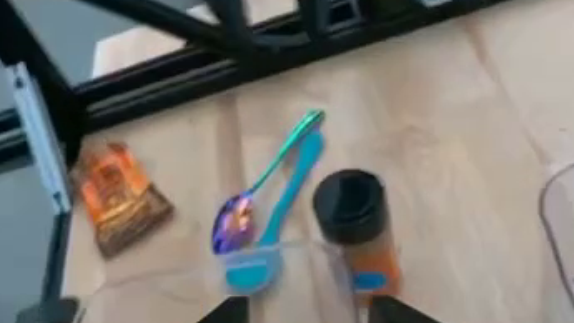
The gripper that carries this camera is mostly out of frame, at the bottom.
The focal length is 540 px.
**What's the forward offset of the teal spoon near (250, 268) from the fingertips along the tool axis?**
roughly 11.5 in

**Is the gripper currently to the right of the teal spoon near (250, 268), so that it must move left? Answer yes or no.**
yes

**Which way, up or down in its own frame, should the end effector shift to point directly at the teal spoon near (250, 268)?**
down

